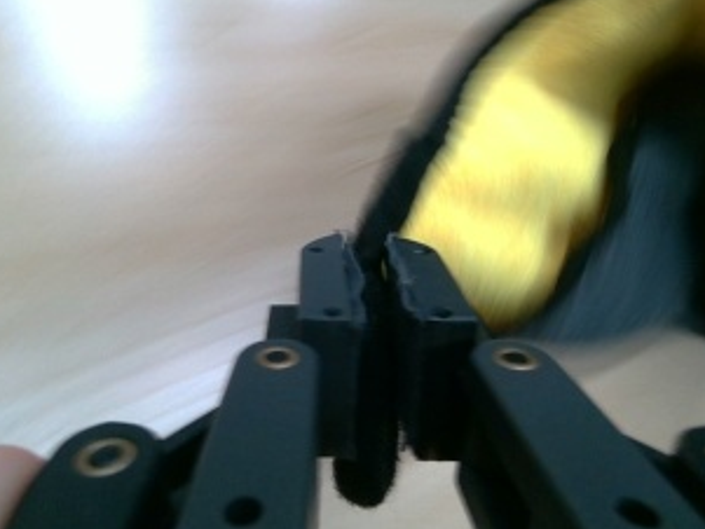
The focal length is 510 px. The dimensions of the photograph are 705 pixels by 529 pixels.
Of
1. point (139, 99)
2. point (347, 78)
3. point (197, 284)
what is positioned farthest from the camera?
point (347, 78)

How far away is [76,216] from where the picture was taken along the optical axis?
0.17 metres

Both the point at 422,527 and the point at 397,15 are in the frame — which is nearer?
the point at 422,527

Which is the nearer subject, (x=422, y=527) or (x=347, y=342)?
(x=347, y=342)

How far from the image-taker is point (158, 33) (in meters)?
0.24

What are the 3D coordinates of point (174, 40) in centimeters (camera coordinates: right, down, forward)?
(-8.8, -11.0, 24.5)

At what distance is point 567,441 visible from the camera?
2.29 inches

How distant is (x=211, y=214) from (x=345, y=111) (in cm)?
10.6

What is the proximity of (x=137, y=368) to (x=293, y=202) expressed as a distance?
0.10 metres

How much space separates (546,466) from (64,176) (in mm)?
185

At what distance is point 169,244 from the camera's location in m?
0.18

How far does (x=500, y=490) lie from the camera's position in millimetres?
70

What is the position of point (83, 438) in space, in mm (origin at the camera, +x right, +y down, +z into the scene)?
(-33, 21, 59)

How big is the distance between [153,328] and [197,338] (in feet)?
0.05

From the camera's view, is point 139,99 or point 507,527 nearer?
point 507,527

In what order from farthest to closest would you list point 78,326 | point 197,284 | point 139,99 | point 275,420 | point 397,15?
1. point 397,15
2. point 139,99
3. point 197,284
4. point 78,326
5. point 275,420

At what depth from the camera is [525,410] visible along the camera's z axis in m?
0.06

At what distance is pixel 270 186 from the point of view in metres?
0.22

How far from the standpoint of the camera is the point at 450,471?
17.5 cm

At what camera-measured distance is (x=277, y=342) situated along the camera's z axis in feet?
0.24

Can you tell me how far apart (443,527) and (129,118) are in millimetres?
195

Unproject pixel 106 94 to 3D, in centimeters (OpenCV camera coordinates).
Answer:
(-10.5, -7.2, 20.8)

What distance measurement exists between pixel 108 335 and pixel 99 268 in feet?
0.08
